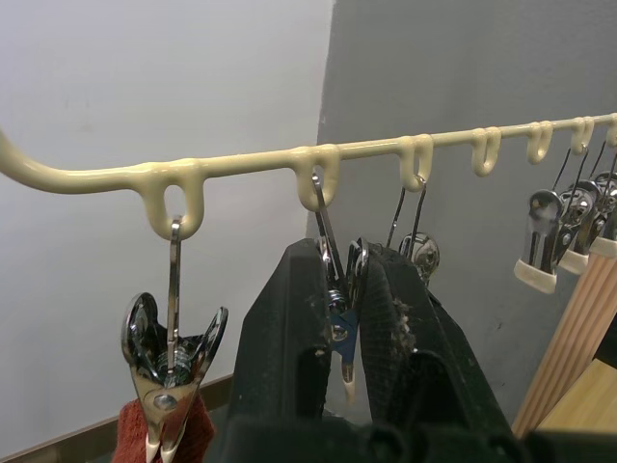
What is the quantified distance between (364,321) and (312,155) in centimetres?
4.7

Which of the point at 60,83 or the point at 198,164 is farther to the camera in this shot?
the point at 60,83

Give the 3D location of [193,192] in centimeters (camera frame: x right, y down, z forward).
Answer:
(-2.9, -1.0, 9.6)

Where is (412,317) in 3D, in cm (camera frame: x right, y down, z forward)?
(1.9, 1.6, 6.9)

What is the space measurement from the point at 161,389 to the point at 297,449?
0.072 metres

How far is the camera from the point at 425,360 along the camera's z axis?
2.49 inches

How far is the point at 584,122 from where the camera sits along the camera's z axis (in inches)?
7.10

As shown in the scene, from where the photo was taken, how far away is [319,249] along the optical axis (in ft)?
0.305

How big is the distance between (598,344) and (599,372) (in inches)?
1.58

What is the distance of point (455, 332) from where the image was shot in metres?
0.070

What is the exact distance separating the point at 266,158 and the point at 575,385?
1.743 feet

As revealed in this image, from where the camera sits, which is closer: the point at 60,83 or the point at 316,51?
the point at 60,83

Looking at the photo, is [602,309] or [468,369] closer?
[468,369]

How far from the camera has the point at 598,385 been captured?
44.7 cm

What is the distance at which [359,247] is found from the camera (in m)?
0.097

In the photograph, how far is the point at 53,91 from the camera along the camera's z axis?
2.045 feet

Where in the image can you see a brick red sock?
(195, 433)

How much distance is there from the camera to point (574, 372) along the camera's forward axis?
519 millimetres
